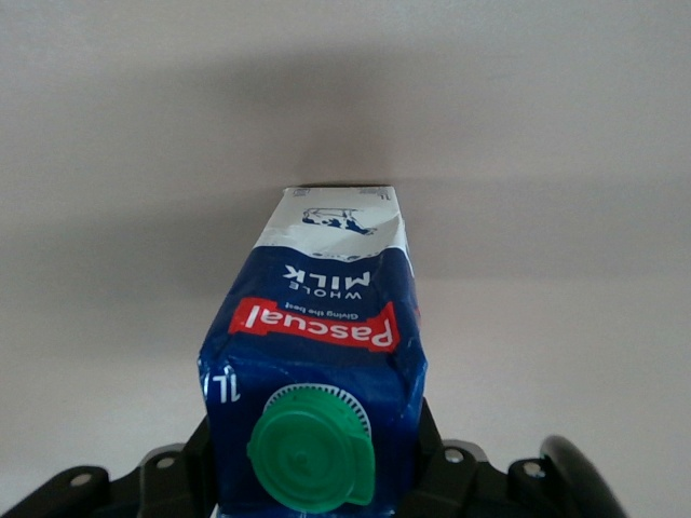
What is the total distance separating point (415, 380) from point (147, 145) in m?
0.25

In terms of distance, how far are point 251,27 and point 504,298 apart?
0.26 meters

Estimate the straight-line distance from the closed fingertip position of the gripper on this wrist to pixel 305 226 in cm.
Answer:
10.0

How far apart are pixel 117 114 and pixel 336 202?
159 millimetres

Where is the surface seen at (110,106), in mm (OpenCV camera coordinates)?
(-157, -102, 273)

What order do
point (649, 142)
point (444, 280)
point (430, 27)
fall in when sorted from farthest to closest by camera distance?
point (444, 280) > point (649, 142) > point (430, 27)

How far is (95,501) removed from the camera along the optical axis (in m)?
0.10

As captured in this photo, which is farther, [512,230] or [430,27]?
[512,230]

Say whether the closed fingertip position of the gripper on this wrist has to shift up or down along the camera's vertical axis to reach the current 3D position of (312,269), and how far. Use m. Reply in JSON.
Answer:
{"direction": "up", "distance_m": 0.056}

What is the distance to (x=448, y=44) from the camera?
0.785ft

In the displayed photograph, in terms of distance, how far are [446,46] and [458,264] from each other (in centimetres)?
14.8

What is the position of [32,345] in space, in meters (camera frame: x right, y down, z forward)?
(-0.301, 0.081, 0.395)

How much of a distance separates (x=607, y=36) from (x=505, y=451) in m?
0.37

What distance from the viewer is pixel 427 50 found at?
242 mm

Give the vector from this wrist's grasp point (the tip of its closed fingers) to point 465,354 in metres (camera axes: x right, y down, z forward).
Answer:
(0.111, 0.020, 0.192)

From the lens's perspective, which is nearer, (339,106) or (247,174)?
(339,106)

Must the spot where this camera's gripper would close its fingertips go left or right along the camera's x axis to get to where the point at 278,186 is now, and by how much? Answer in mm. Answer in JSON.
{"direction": "left", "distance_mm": 38}

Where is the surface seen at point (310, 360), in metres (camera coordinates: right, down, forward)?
(-0.011, 0.029, 0.123)

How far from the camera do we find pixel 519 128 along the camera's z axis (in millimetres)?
260

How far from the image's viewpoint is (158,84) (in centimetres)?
26.4

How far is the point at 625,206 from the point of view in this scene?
279 mm

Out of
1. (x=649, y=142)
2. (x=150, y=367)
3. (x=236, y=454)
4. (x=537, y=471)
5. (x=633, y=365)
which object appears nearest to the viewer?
(x=537, y=471)

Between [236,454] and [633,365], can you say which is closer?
[236,454]

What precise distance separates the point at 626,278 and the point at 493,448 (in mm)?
215

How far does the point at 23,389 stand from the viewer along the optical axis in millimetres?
429

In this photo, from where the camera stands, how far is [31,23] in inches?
9.91

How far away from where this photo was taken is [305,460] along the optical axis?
0.12 m
